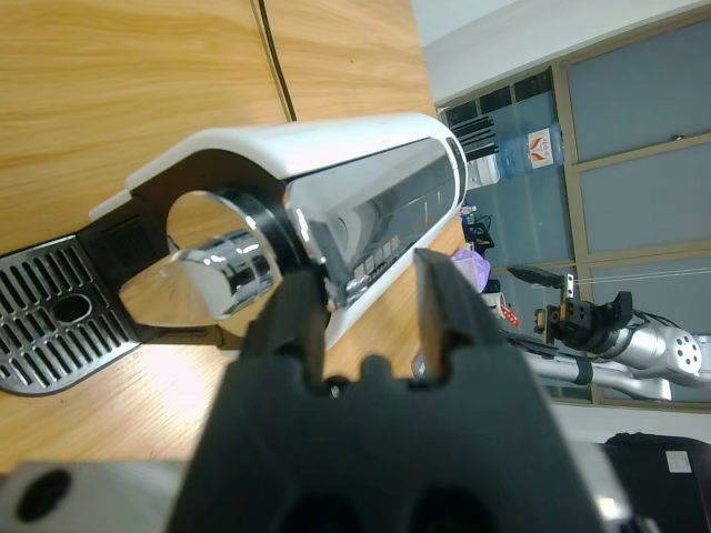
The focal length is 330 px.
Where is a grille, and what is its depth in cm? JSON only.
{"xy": [62, 332], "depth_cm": 19.8}
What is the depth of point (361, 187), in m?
0.137
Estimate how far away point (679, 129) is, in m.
1.825
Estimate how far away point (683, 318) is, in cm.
217.8
